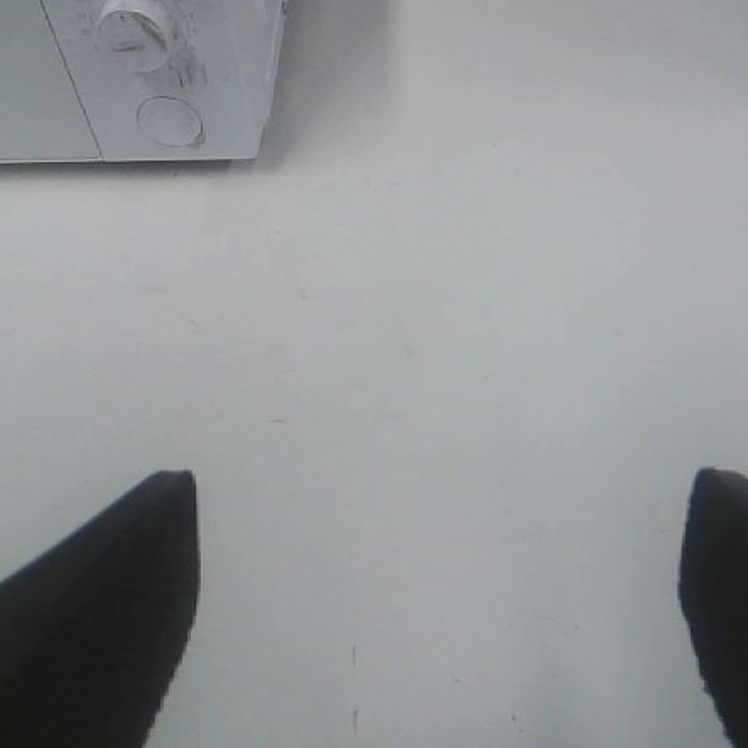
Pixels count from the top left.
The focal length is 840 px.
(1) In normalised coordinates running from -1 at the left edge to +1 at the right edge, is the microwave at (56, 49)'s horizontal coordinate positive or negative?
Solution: Negative.
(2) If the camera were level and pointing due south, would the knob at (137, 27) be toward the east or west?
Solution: East.
